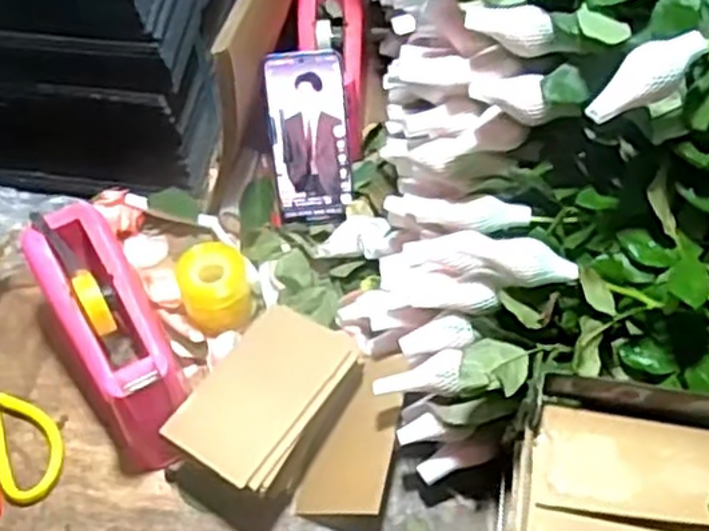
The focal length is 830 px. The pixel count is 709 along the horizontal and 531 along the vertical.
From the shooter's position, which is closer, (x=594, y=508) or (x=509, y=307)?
(x=594, y=508)

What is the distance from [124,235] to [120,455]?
212 millimetres

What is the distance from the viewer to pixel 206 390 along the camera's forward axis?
2.098 ft

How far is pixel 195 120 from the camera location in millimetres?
789

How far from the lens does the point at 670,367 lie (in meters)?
0.57

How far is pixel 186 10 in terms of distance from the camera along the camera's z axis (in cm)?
73.6

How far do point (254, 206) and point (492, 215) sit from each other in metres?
0.28

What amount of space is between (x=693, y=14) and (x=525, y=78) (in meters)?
0.11

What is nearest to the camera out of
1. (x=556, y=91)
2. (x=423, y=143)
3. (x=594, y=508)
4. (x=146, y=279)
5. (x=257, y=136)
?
(x=594, y=508)

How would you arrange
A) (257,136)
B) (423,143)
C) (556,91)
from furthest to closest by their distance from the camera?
(257,136), (423,143), (556,91)

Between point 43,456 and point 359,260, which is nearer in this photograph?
point 43,456

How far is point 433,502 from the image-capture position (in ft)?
2.14

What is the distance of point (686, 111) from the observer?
548mm

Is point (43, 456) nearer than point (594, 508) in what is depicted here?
No

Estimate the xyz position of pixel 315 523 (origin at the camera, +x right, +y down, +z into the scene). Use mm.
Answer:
(-30, 200, 642)

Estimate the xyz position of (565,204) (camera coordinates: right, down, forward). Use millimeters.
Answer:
(156, -45, 610)

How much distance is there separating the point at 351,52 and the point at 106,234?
0.33 metres

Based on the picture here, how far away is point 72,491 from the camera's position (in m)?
0.65

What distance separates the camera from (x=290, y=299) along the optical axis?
740 mm

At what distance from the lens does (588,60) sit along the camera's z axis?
0.57 m

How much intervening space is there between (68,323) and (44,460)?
0.374 feet

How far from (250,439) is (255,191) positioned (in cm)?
29.8

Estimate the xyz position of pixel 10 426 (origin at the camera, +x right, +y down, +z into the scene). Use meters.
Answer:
(-0.280, 0.131, 0.682)
